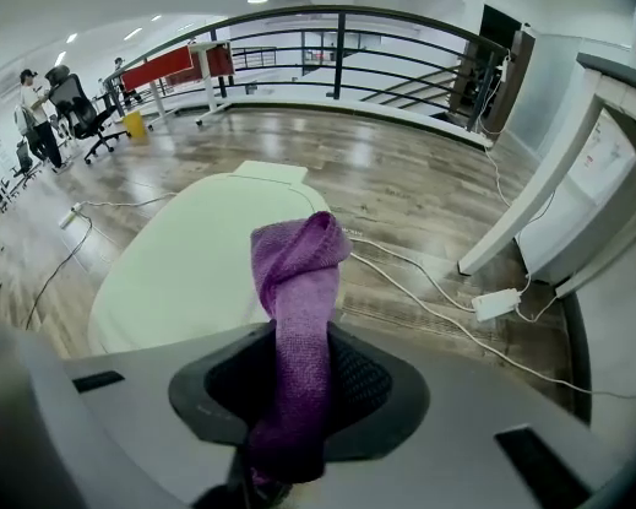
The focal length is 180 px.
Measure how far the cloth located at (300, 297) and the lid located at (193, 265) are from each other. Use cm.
10.4cm
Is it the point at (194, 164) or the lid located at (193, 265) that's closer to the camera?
The lid located at (193, 265)
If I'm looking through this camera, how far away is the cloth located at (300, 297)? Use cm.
10.0cm
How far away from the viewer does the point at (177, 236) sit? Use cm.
15.4cm
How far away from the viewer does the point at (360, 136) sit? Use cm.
118.2cm
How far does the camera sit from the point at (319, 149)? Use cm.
104.2cm
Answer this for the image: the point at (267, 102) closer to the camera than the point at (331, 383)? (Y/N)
N
